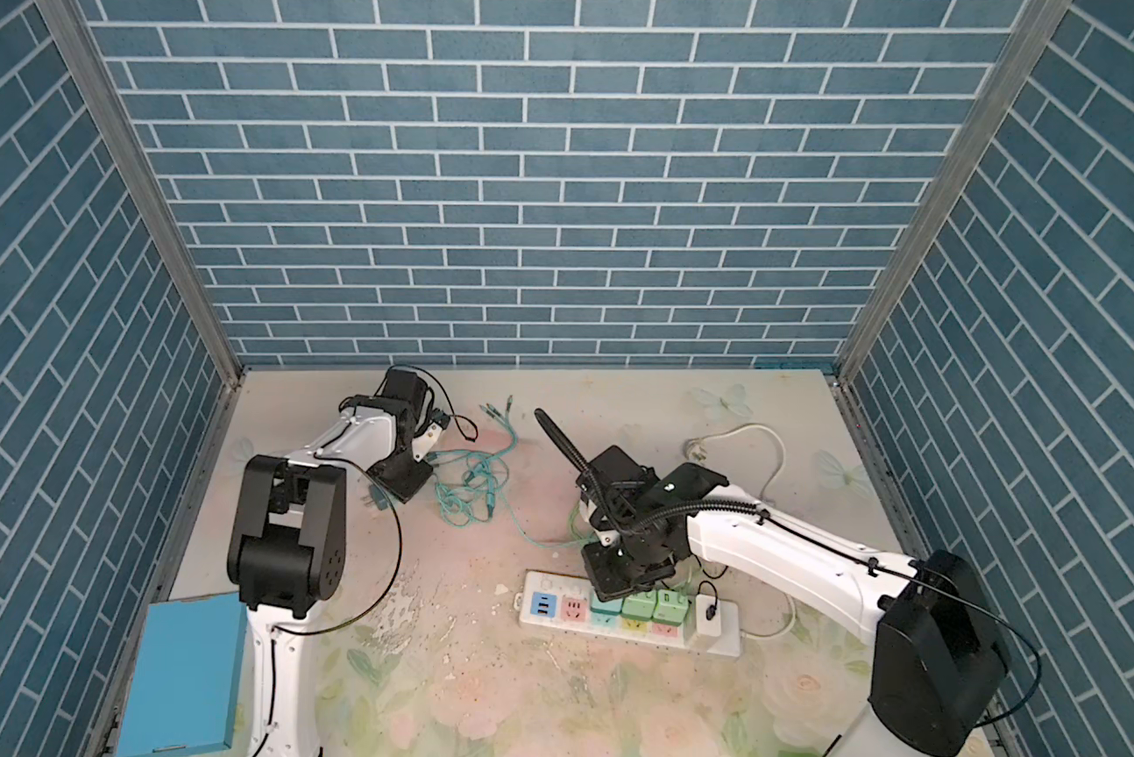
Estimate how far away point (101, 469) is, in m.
0.88
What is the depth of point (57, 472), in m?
0.79
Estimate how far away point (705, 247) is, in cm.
107.2
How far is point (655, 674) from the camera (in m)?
0.87
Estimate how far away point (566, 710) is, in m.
0.84
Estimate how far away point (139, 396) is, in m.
0.98
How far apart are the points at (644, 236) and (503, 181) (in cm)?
24.8
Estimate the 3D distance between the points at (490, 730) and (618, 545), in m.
0.31
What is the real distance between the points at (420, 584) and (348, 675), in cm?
15.8
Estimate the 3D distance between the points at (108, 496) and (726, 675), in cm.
88.8
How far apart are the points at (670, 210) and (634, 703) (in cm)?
73.1
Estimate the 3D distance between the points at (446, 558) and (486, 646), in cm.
15.4
